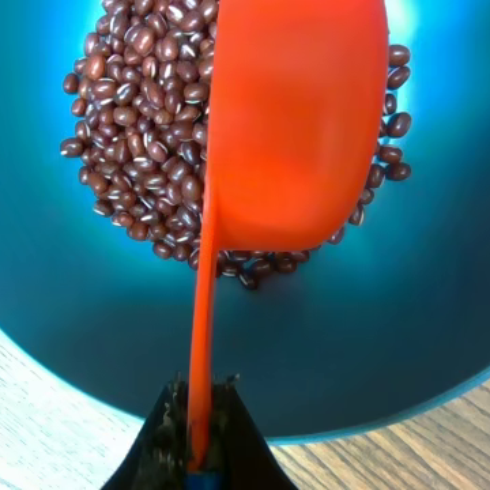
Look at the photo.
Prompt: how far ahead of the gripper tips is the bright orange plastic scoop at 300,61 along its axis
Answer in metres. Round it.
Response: 0.02 metres

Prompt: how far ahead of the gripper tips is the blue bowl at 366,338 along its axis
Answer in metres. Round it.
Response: 0.03 metres

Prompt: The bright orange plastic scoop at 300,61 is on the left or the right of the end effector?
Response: right

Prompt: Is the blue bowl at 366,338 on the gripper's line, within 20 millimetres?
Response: no

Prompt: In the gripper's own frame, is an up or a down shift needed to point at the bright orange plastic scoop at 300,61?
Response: up

